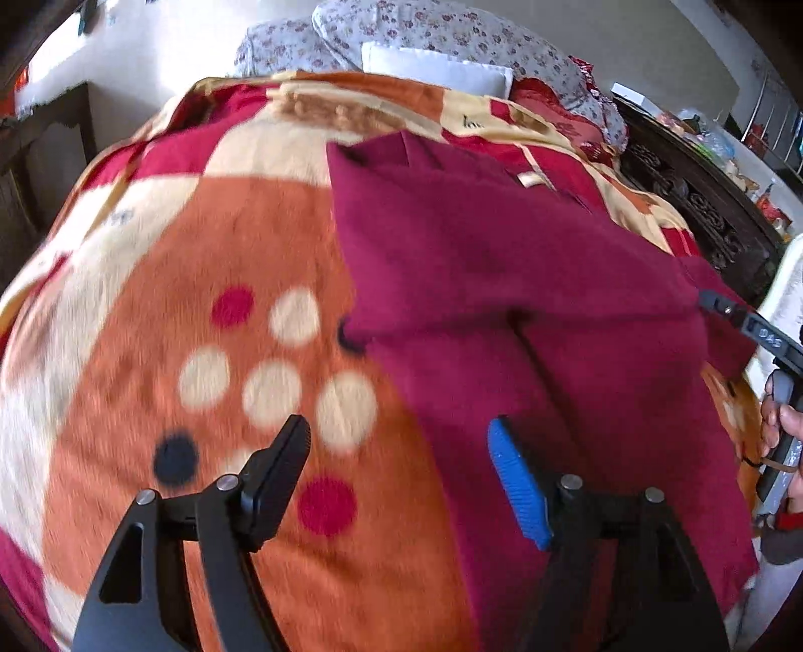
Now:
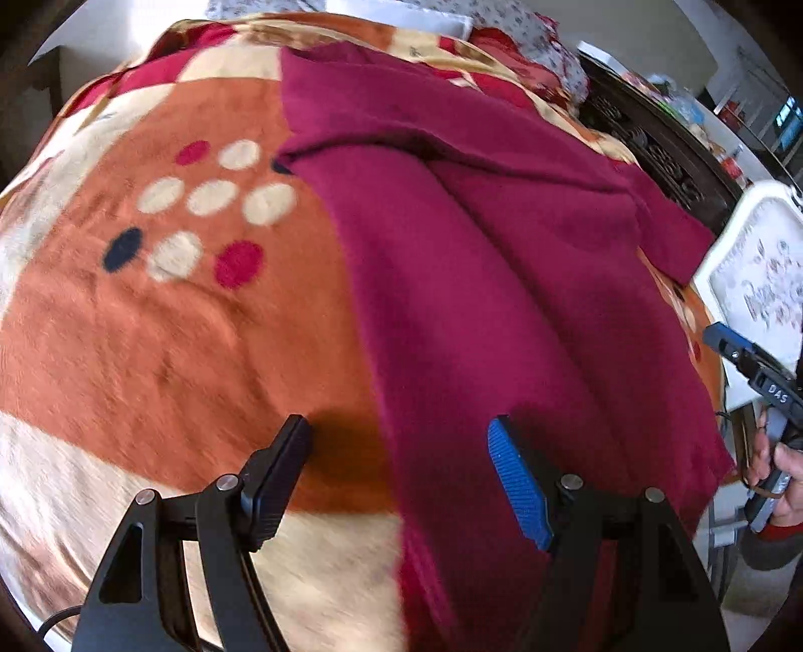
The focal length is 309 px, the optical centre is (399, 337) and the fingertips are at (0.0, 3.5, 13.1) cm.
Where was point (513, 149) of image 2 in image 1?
[599, 285]
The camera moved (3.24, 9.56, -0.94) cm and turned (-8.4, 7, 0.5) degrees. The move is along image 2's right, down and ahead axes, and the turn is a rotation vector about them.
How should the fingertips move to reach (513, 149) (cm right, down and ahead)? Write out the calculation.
In image 1: (599, 285)
Lens distortion: too large to triangulate
Estimated depth ≈ 22.1 cm
Right of the camera ≈ 10.0 cm
Down from the camera ≈ -16.5 cm
Offset = (right, down, depth) − fingertips = (10.0, -16.5, 22.1) − (0.0, 3.5, 13.1) = (10.0, -20.0, 9.0) cm
If I closed now, would that point be between the fingertips? no
